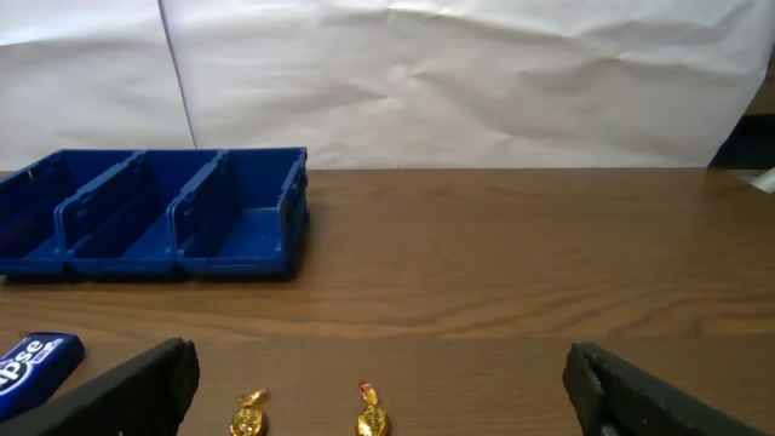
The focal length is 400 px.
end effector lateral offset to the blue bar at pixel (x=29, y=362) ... left by 24.7 centimetres
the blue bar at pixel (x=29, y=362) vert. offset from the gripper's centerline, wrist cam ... down by 14.0 centimetres
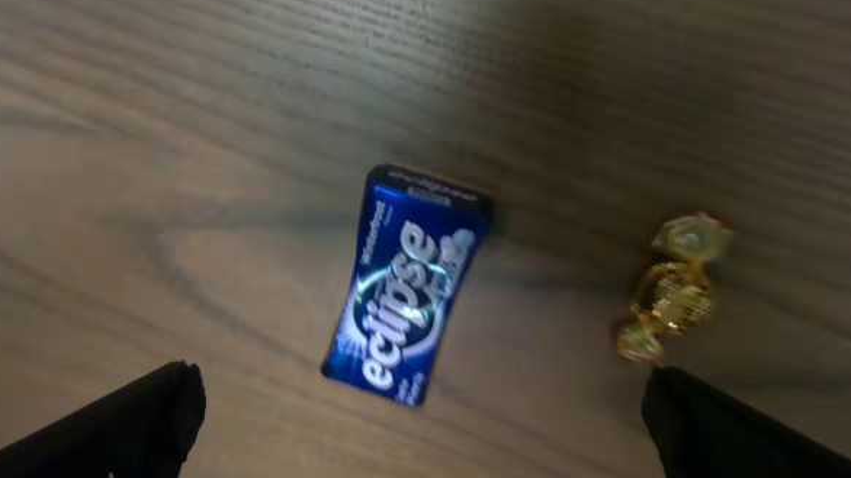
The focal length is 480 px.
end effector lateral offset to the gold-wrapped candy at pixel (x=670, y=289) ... right by 7.4 centimetres
